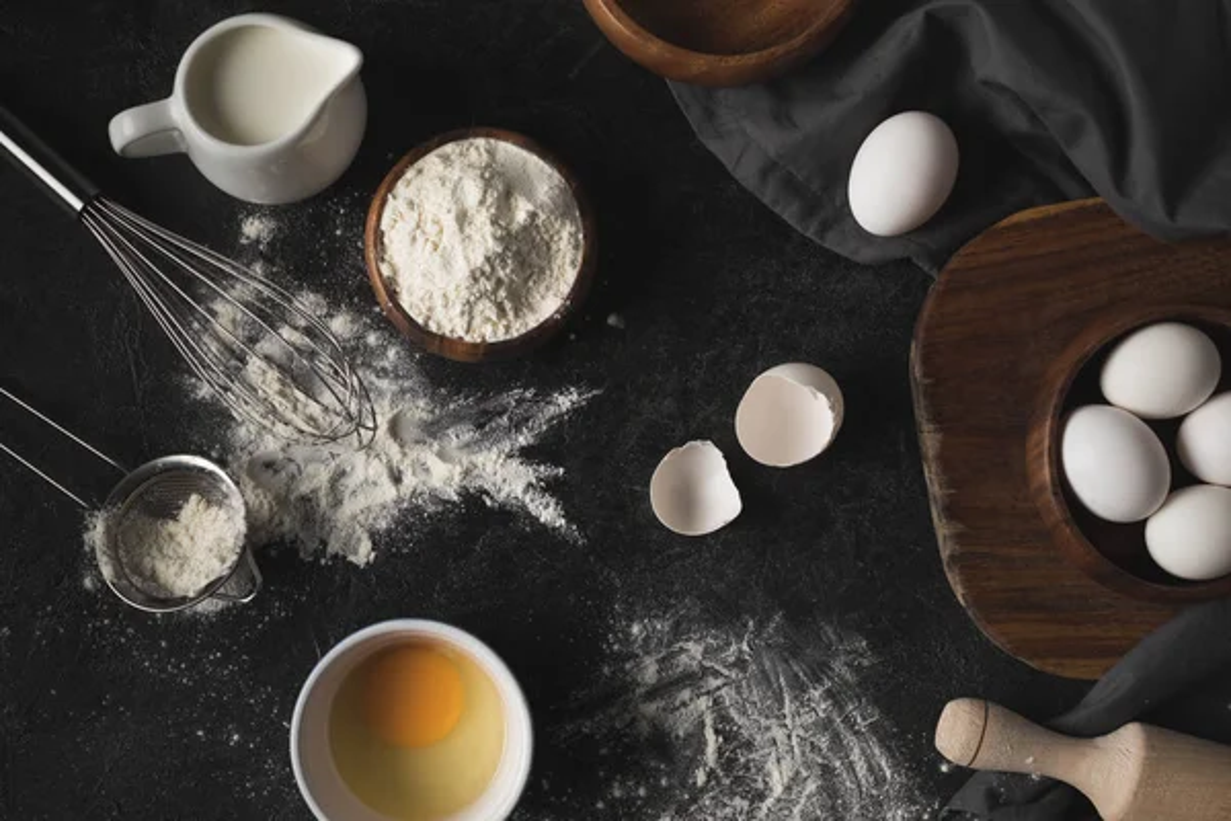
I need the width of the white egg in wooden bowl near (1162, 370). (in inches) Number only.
1.6
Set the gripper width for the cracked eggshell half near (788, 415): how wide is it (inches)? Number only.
1.8
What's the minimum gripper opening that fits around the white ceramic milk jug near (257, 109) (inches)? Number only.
4.5
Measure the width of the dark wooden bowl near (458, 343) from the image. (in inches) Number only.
4.2
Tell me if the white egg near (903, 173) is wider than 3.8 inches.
nope
